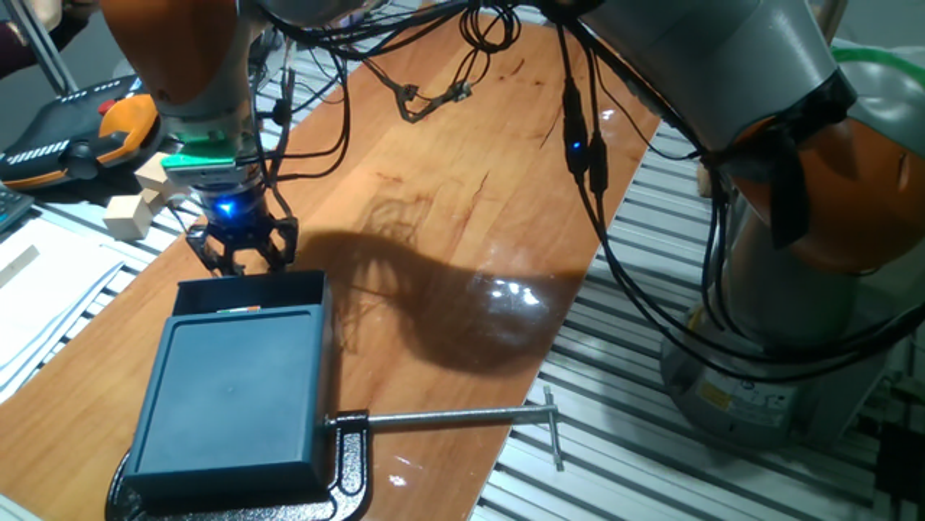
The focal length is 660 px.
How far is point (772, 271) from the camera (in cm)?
66.7
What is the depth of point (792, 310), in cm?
65.5
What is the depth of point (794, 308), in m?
0.655
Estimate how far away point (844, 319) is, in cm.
65.4
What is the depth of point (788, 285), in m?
0.660
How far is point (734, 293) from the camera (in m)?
0.683
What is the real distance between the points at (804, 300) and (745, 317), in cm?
5.7
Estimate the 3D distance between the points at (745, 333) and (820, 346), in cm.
6.9
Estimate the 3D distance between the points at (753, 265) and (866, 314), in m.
0.121
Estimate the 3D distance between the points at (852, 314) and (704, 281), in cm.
14.2
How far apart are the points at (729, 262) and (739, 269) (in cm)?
1.4
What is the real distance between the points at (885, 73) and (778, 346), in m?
0.268
